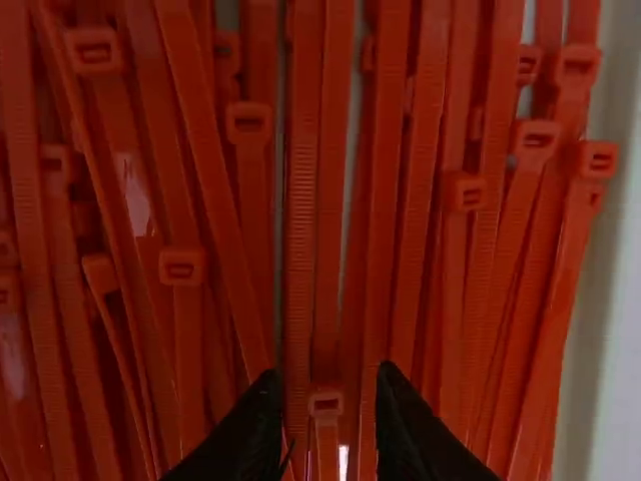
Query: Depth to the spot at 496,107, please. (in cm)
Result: Depth: 8.5cm.
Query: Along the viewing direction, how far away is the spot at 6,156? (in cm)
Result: 8.2cm.
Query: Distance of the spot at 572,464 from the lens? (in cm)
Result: Depth: 11.9cm.
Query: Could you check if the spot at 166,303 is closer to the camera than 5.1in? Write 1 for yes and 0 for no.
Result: 1
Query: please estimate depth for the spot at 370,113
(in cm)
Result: Somewhere near 8.5cm.
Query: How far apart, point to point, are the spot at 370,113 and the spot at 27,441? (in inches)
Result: The distance is about 4.5in.
